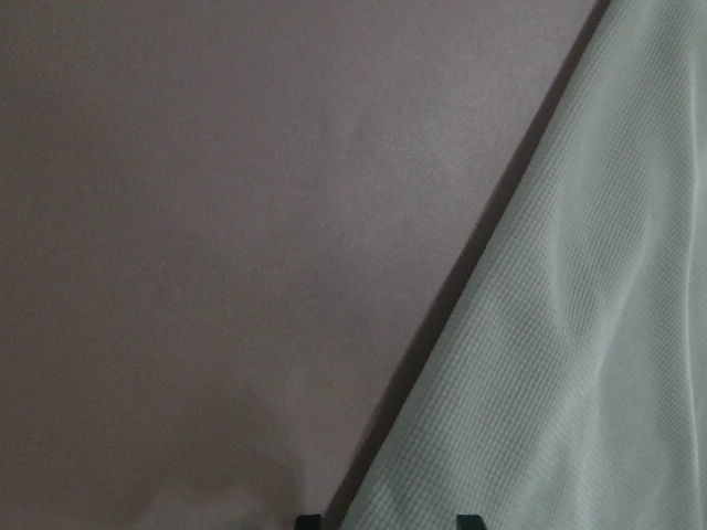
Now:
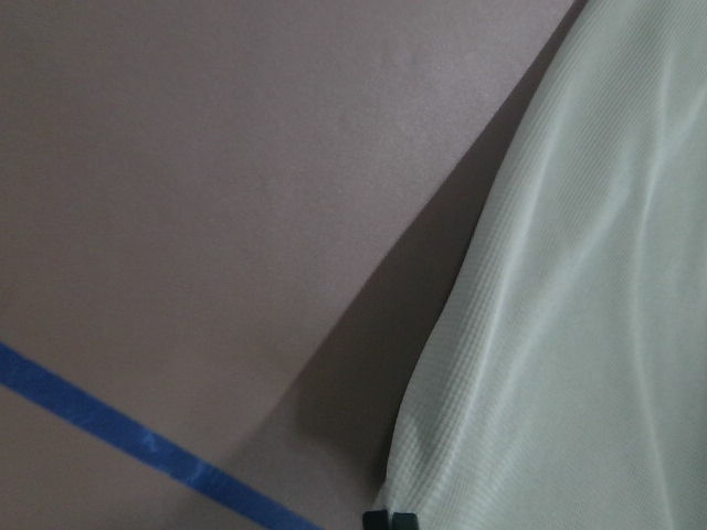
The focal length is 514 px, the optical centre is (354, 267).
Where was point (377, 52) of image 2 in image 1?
[313, 123]
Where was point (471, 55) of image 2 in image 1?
[432, 122]
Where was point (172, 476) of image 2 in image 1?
out of view
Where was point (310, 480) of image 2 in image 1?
out of view
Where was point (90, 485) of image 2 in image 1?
out of view
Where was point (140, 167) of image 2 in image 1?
out of view
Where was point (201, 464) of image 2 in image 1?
out of view
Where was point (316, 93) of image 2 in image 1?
[234, 176]
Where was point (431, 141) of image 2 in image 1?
[386, 226]
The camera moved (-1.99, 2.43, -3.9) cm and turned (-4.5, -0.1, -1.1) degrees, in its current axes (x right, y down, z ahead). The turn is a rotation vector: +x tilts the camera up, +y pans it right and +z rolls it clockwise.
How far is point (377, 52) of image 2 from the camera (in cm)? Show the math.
Same point in image 1: (313, 123)
Lens distortion: small
Corrected for the turn = (313, 123) rotated by (4.5, 0.1, 1.1) degrees = (316, 78)
Shift in x = 316 − 377 = -61 px
Pixels from centre = 316 − 354 = -38 px
Depth = (focal length × move right − pixels from centre × move ahead) ÷ shift = (514 × (-1.99) − (-38) × (-3.9)) ÷ (-61) = (-1022.86 − 148.2) ÷ (-61) = -1171.06 ÷ (-61) = 19.2 cm
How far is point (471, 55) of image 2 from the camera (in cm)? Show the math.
Same point in image 1: (432, 122)
Lens distortion: small
Corrected for the turn = (432, 122) rotated by (4.5, 0.1, 1.1) degrees = (438, 79)
Shift in x = 438 − 471 = -33 px
Pixels from centre = 438 − 354 = 84 px
Depth = (focal length × move right − pixels from centre × move ahead) ÷ shift = (514 × (-1.99) − 84 × (-3.9)) ÷ (-33) = (-1022.86 − (-327.6)) ÷ (-33) = -695.26 ÷ (-33) = 21.1 cm
